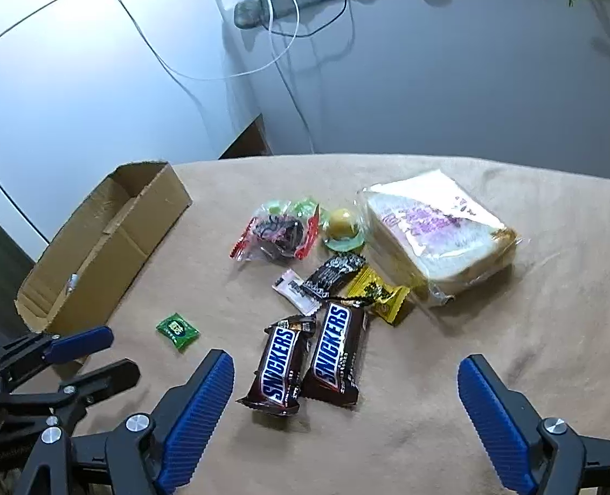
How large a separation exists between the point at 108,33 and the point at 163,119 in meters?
0.223

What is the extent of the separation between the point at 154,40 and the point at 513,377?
746 millimetres

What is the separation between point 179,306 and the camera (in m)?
0.297

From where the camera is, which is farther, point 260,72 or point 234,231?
point 260,72

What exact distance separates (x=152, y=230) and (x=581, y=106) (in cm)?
78.3

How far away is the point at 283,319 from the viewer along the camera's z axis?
0.249 metres

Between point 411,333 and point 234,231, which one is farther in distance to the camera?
point 234,231

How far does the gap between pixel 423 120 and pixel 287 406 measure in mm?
685

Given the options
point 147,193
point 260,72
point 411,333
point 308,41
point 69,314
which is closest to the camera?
point 411,333

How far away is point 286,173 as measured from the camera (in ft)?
1.244

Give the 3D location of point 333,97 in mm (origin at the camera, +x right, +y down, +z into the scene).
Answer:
(61, -359, 736)

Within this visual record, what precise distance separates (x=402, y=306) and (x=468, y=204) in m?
0.093

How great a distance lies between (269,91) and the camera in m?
0.793

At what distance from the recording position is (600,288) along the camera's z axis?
0.175 metres

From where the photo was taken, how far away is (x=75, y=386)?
0.141m

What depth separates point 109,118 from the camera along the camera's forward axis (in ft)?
1.590

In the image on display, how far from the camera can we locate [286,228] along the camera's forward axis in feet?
0.902

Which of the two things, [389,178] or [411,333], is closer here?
[411,333]

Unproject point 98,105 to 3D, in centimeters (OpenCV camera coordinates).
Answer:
(-36.4, -24.7, 45.7)

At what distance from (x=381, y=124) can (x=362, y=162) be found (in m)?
0.452

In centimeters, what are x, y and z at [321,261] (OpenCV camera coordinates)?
(1.4, 1.2, 27.8)

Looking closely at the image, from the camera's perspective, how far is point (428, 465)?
0.495ft

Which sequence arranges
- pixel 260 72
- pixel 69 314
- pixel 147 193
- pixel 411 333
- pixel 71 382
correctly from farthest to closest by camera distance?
pixel 260 72
pixel 147 193
pixel 69 314
pixel 411 333
pixel 71 382
